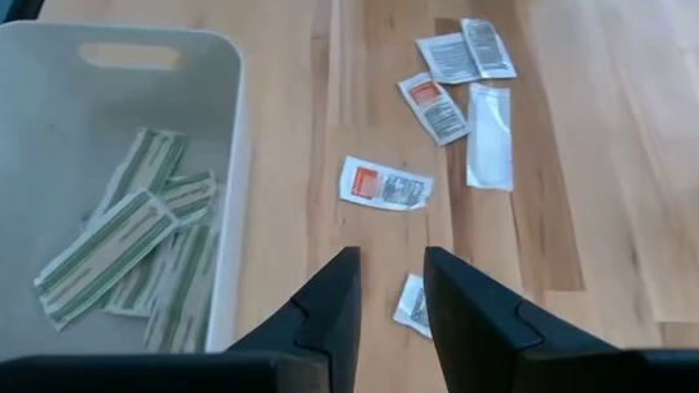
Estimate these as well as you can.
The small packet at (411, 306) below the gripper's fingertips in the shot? Yes
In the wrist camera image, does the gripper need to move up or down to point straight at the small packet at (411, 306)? Down
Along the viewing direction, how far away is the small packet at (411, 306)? 259 mm
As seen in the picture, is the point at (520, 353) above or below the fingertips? Below
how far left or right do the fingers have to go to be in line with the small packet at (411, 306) Right 23 mm
